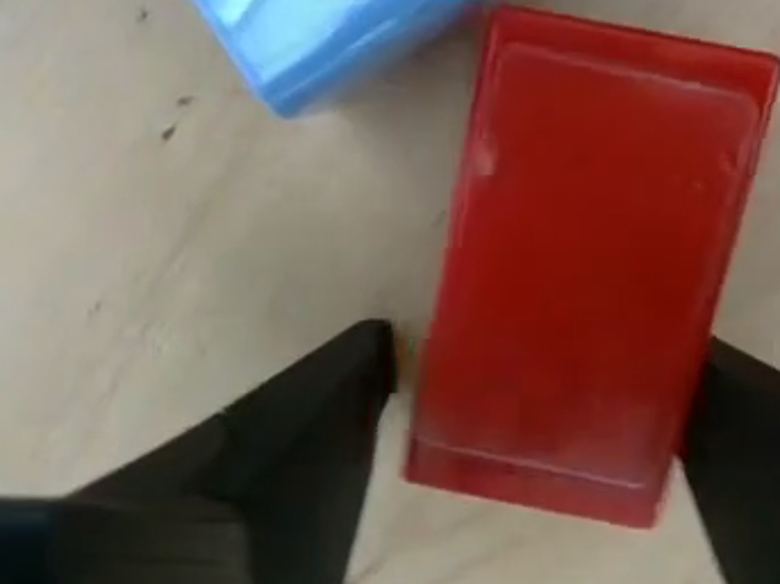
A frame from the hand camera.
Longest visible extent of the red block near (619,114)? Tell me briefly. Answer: Somewhere around 56 millimeters.
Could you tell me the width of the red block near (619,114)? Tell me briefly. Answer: Something like 30 millimeters.
